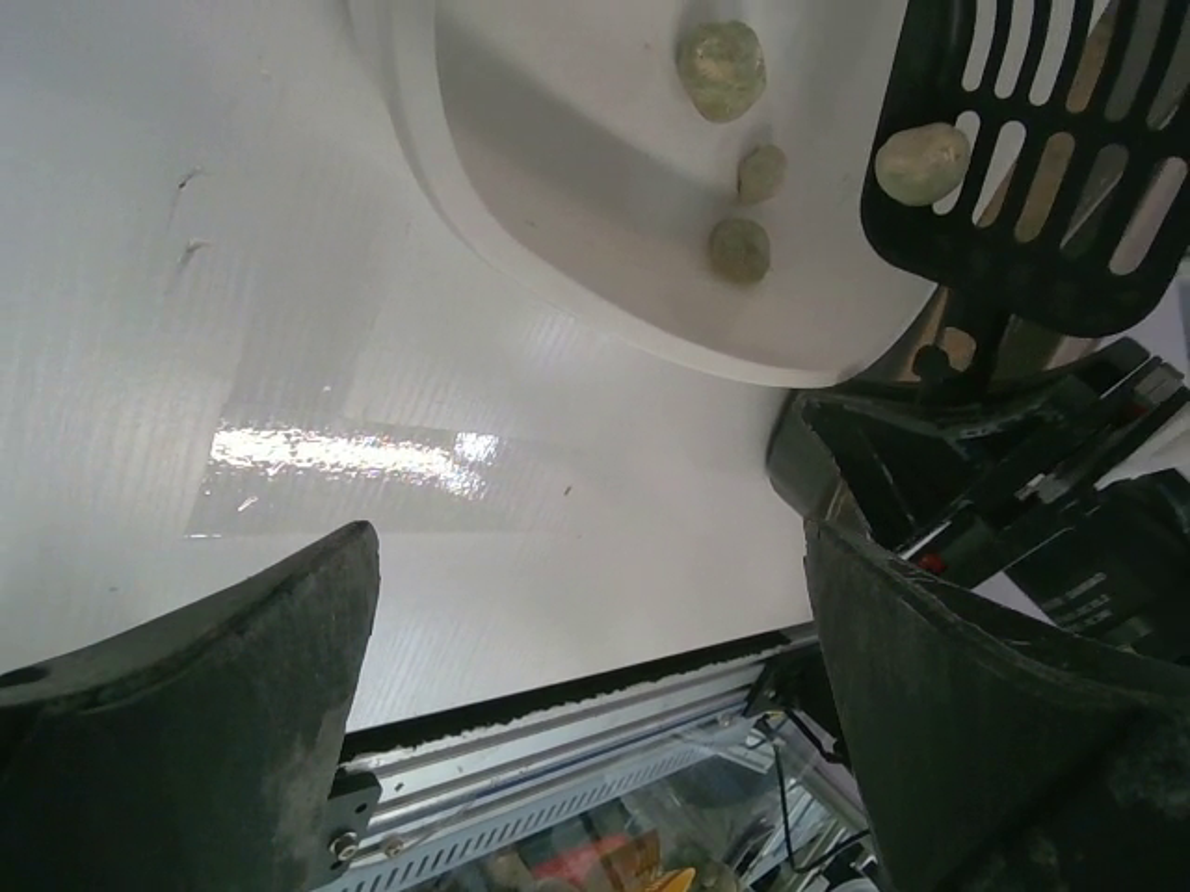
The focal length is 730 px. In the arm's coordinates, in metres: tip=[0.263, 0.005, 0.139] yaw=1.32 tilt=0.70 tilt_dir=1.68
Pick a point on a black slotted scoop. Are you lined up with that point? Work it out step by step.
Black slotted scoop: at (1075, 246)
Going straight down, the gripper lands at: (340, 316)
Gap right in the image ≈ 0.181 m
Gap up in the image ≈ 0.019 m
Image right, in the arm's axes = (cos(yaw), sin(yaw)) = (cos(1.32), sin(1.32)) = (0.248, 0.969)
Image up, in the arm's axes = (-sin(yaw), cos(yaw)) = (-0.969, 0.248)
Move = gap right * image right + gap up * image up = 0.181 * (0.248, 0.969) + 0.019 * (-0.969, 0.248) = (0.026, 0.180) m
Goal = tip + move = (0.263, 0.005) + (0.026, 0.180) = (0.289, 0.185) m
Length of the move = sqrt(0.026^2 + 0.180^2) = 0.182 m
Lined up (within 0.02 m)? 0.182 >= 0.02, so no
